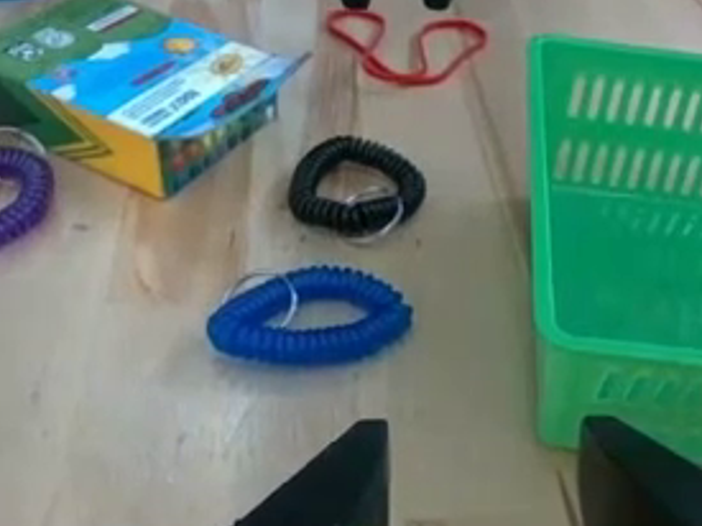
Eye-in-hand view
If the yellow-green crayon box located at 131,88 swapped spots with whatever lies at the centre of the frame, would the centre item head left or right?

Left.

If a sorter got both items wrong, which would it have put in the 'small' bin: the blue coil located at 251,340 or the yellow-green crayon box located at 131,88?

The yellow-green crayon box.

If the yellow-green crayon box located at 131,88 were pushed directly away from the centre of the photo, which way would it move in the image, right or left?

Left.

